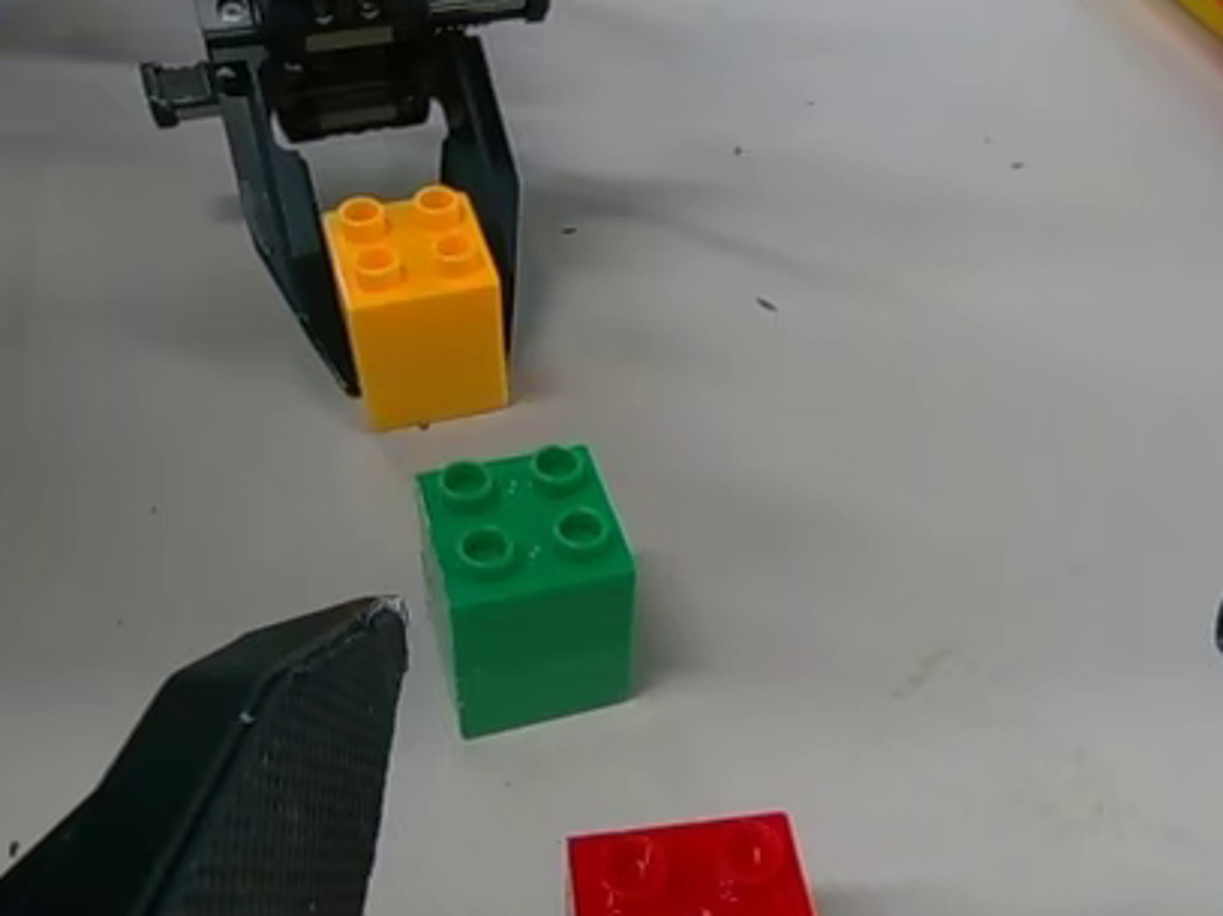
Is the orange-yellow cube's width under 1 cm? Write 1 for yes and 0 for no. 0
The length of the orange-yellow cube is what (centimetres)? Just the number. 4.6
